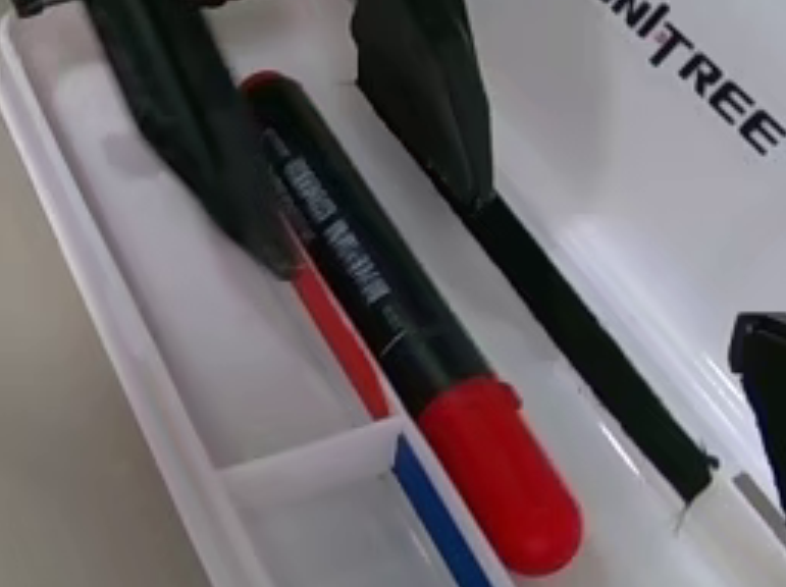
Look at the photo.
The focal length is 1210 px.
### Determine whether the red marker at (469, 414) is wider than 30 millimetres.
Nope.

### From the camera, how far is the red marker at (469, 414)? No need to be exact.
0.21 metres.

